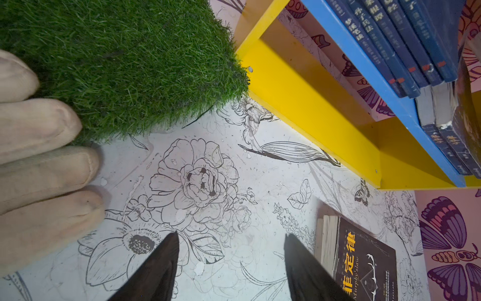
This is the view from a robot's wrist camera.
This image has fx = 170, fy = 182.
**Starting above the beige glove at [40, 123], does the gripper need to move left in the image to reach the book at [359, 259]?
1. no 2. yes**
1

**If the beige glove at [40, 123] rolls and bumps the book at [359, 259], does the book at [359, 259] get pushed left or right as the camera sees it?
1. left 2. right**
2

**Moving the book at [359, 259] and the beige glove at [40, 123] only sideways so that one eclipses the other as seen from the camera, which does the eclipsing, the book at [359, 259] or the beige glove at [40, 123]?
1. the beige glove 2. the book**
1

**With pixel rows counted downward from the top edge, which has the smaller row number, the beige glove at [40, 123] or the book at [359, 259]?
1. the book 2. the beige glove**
2

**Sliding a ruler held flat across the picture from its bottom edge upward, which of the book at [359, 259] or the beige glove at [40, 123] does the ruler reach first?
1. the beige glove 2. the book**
2

